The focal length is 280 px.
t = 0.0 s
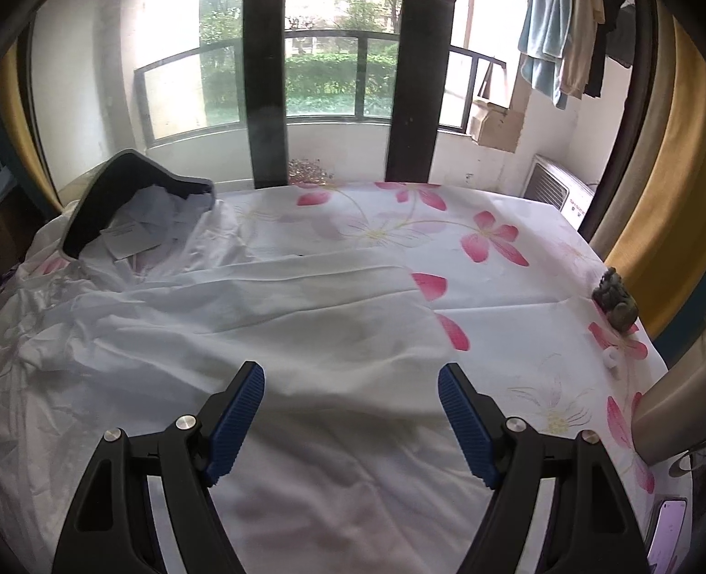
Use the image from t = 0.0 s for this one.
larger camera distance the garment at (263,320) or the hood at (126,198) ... the hood
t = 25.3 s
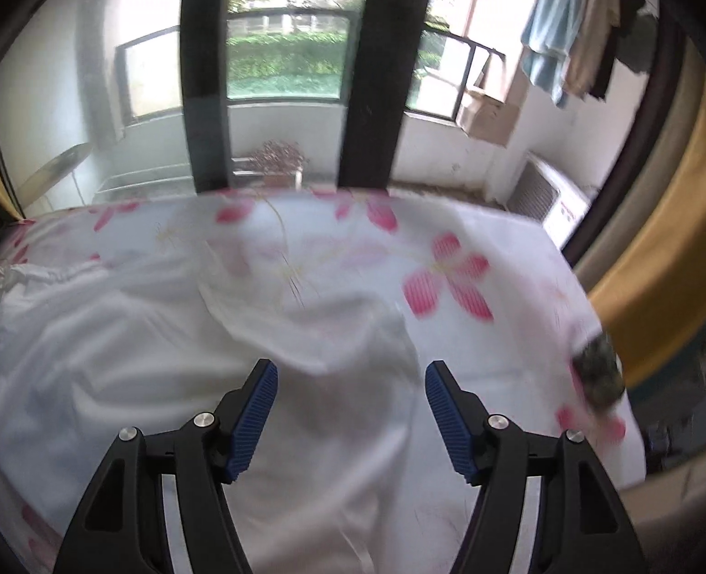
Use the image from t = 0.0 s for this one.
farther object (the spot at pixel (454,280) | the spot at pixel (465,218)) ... the spot at pixel (465,218)
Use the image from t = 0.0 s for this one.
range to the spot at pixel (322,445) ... 14 centimetres
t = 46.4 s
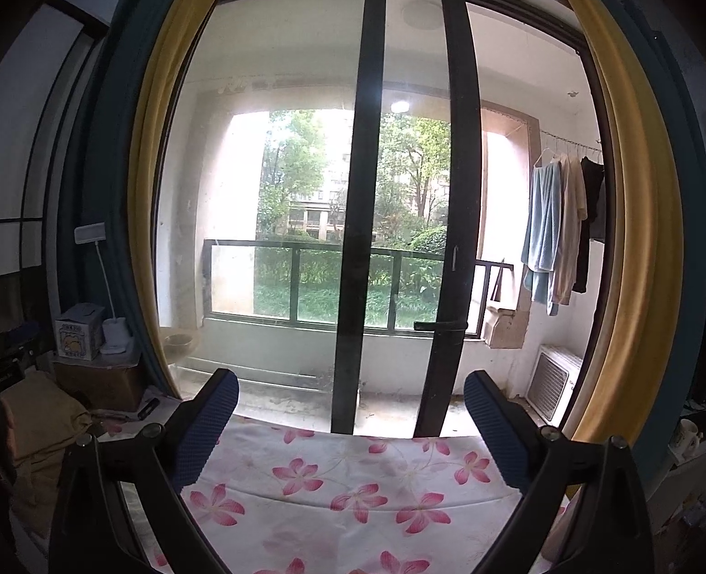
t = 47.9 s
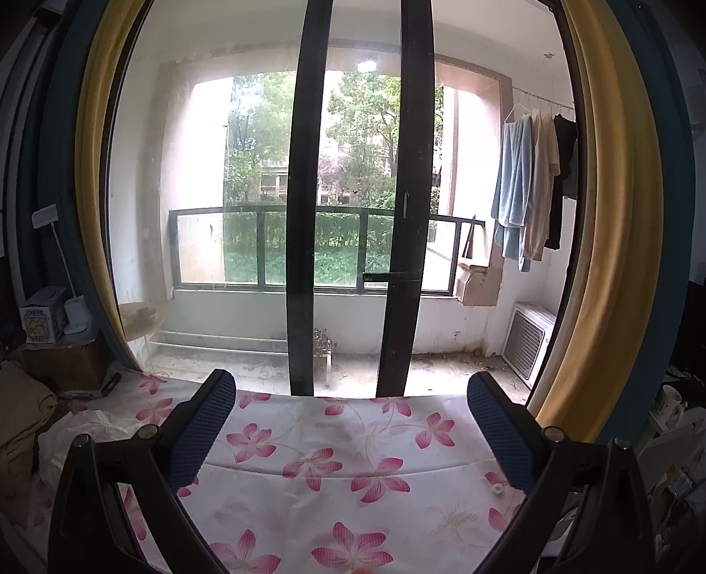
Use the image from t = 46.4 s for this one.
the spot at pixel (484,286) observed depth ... 205 centimetres
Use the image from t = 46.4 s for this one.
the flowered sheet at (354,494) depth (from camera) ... 41 centimetres
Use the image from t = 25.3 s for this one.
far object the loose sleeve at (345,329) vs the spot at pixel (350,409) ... the loose sleeve at (345,329)
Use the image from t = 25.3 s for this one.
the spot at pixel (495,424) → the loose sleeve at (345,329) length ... 14 centimetres
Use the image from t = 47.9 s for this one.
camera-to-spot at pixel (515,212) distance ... 115 centimetres
